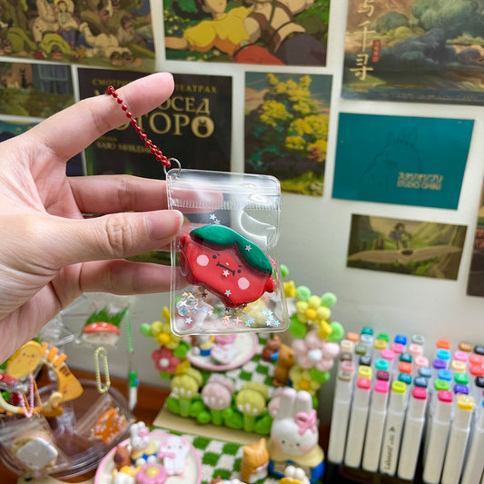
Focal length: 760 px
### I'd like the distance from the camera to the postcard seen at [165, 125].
The camera depth at the postcard seen at [165, 125] is 76.0cm.

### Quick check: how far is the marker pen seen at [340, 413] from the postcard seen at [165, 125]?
From the marker pen seen at [340, 413] to the postcard seen at [165, 125] it is 32.9cm.

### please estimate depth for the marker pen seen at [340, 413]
The marker pen seen at [340, 413] has a depth from the camera of 72.2cm.

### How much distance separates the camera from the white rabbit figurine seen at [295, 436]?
The distance between the camera and the white rabbit figurine seen at [295, 436] comes out to 70.7cm.

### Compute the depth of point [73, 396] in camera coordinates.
Point [73, 396] has a depth from the camera of 75.4cm.

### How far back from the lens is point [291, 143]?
From the lens, point [291, 143] is about 73.8cm away.

